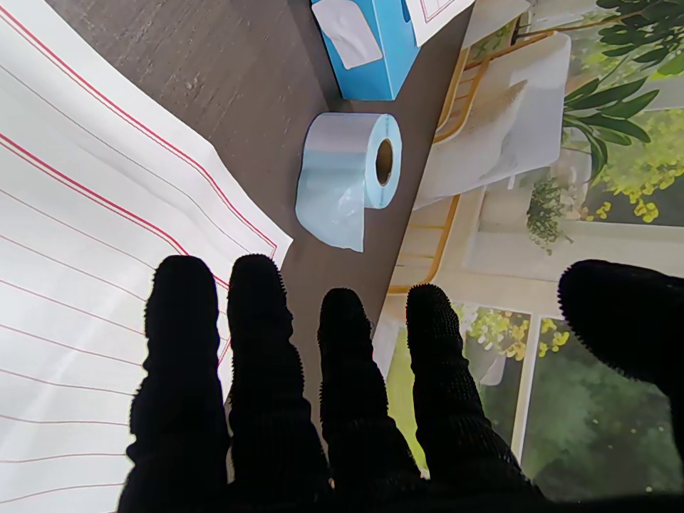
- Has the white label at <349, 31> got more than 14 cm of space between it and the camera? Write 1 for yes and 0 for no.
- 1
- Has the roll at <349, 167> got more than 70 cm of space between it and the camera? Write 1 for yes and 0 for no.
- 0
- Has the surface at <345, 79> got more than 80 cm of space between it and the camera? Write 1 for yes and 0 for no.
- 0
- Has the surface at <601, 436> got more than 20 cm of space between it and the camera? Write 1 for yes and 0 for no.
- 1
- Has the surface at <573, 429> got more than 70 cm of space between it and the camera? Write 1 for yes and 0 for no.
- 0
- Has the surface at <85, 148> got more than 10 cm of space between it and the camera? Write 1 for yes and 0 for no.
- 1
